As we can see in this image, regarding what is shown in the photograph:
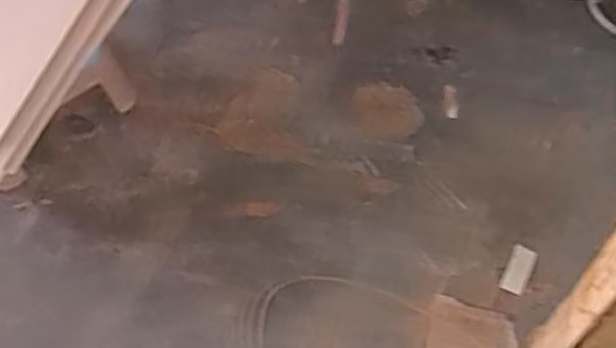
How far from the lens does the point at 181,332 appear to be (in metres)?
1.357

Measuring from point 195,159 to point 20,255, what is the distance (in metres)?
0.398

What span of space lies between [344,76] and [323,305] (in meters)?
0.554

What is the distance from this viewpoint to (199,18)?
5.923ft

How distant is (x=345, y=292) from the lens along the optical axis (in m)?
1.411

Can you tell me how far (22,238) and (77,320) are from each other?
22.8cm

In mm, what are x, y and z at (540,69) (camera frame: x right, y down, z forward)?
(545, -244, 1745)

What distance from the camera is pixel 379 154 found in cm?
156.9

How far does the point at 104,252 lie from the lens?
1447mm

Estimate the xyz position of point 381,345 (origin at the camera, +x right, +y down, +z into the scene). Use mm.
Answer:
(135, 315, 1346)

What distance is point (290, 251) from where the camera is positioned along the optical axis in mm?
1456

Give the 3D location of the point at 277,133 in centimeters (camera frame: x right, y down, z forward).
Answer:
(-6.6, -8.9, 161.9)

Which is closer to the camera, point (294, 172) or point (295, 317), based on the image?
point (295, 317)

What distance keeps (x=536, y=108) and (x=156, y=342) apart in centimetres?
97.1

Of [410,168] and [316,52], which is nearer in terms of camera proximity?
[410,168]

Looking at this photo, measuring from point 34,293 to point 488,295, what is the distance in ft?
2.815

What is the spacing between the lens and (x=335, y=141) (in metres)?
1.589

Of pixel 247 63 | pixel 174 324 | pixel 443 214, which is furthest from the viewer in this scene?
pixel 247 63

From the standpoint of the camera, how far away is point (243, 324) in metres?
1.368

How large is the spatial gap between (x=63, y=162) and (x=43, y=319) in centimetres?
37.5

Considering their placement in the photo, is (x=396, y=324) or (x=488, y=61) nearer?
(x=396, y=324)

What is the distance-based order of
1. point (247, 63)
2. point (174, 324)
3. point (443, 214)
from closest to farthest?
point (174, 324), point (443, 214), point (247, 63)

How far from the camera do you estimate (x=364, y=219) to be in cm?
150.3
